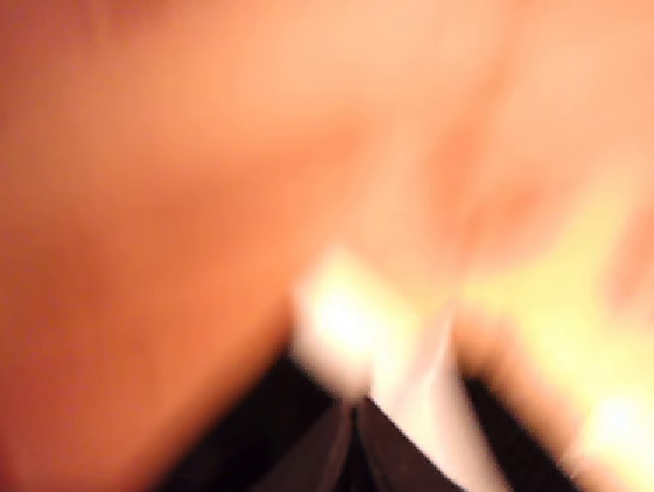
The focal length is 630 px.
1. closer one? the point at [600, 146] / the point at [16, 59]
Reply in plain English.
Should be the point at [600, 146].
2. Checking: how far is the point at [398, 351] from my camera right now? Reply in plain English.
About 27.3 centimetres from the camera.
3. What's the distance to the point at [556, 408] from the camera position? Reply in plain English.
That's 25.8 centimetres.
